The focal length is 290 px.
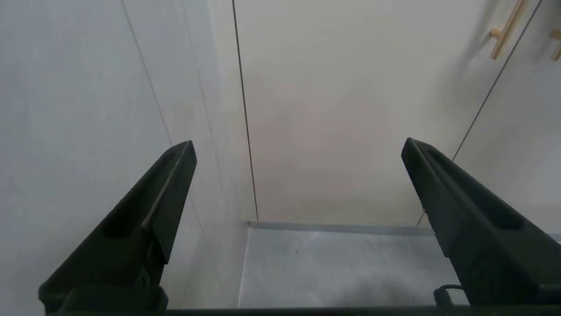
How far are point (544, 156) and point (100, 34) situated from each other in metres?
0.757

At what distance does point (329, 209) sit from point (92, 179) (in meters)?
0.599

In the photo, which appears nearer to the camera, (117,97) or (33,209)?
(33,209)

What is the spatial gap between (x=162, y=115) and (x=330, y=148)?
1.238 ft

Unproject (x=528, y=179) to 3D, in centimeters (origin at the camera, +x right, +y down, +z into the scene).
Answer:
(54.0, 3.8, 61.5)

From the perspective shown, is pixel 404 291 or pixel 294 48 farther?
pixel 404 291

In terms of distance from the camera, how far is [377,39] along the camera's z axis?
1.395 feet

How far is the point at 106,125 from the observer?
191 millimetres

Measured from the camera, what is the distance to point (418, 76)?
0.461 meters

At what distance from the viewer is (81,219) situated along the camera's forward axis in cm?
17.1

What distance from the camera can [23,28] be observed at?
5.15 inches

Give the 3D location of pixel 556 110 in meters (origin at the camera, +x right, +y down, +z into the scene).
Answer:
(0.479, -0.091, 0.490)

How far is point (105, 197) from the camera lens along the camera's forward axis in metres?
0.192

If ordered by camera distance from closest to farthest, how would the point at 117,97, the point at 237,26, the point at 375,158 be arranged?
the point at 117,97, the point at 237,26, the point at 375,158

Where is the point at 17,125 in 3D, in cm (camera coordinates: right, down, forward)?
(-12.1, -1.7, 12.9)

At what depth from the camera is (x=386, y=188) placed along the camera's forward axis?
0.650 m

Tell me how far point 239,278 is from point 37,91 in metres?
0.662

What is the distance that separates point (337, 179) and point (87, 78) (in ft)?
1.772

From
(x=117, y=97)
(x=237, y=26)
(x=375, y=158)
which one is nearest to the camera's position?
(x=117, y=97)

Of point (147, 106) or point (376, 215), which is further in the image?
point (376, 215)

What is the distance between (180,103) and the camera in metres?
0.311

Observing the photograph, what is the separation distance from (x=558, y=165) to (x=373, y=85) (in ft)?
1.473

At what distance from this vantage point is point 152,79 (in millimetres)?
249
